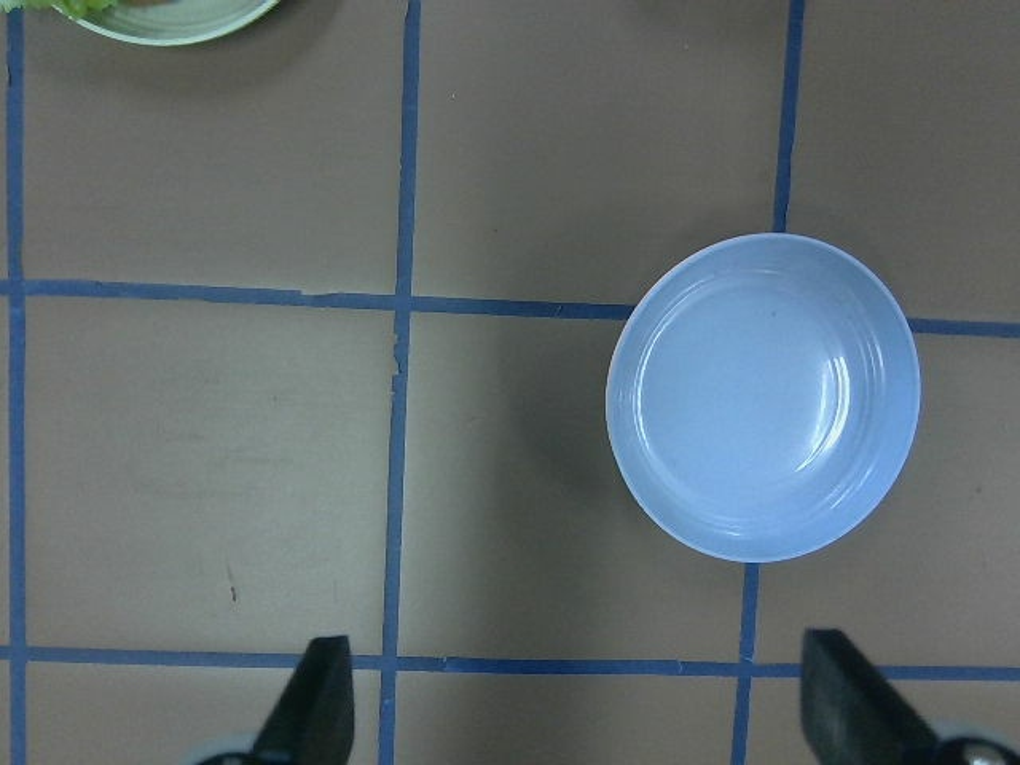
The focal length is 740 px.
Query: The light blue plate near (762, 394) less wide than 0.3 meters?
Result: yes
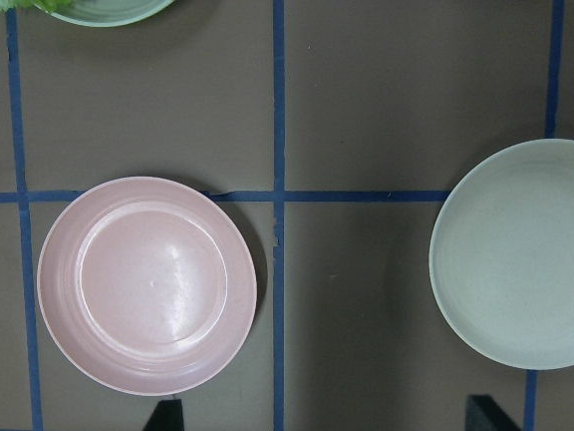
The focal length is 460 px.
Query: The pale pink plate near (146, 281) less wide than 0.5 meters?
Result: yes
